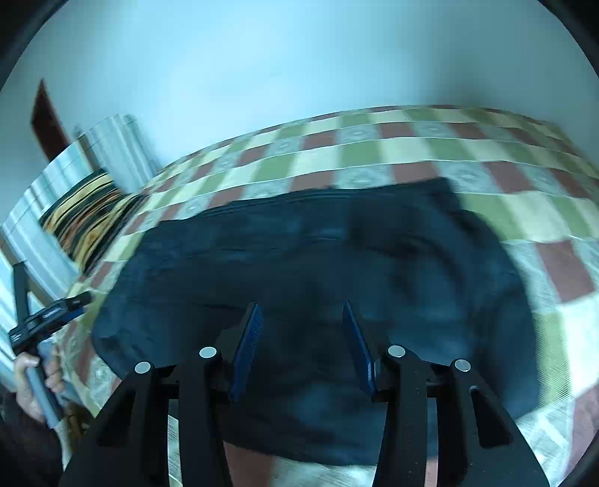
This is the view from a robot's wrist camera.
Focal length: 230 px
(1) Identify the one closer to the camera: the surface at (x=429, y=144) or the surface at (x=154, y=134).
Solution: The surface at (x=429, y=144).
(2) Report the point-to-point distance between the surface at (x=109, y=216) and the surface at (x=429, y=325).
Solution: About 40.3 in.
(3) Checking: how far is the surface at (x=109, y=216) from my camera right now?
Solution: About 26.3 in.
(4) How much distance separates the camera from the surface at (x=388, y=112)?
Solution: About 21.7 in.
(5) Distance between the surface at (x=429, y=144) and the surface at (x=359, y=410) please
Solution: About 18.7 in.
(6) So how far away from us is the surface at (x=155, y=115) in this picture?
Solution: About 31.0 in.
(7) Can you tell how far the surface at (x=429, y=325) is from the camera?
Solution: About 6.6 in.
